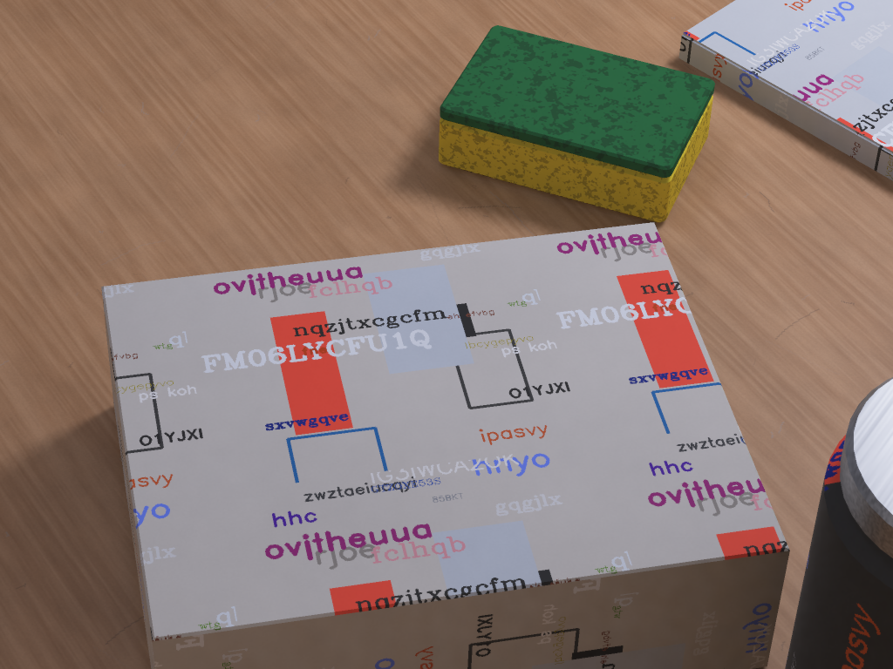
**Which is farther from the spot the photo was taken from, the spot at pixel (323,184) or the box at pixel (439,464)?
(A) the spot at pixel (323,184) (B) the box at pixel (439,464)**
A

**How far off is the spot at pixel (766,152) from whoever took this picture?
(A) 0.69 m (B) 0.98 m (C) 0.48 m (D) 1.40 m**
B

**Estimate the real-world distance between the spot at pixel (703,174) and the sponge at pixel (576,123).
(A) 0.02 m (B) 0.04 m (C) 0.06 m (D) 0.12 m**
C

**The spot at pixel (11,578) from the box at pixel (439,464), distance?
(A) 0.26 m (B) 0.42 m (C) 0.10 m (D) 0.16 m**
D

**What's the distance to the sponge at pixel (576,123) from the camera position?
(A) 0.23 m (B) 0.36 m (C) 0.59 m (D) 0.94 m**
D

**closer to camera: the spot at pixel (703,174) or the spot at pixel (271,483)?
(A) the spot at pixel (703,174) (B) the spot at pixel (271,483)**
B

